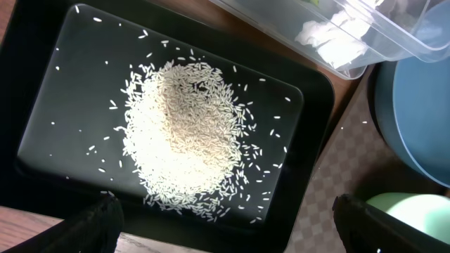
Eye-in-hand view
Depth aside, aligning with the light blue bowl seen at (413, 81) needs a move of 22.7 cm to the right and 0.1 cm up.
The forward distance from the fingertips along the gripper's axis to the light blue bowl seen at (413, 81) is 20.1 cm.
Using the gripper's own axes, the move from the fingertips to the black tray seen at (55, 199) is 15.1 cm to the left, 7.3 cm down and 8.0 cm forward.
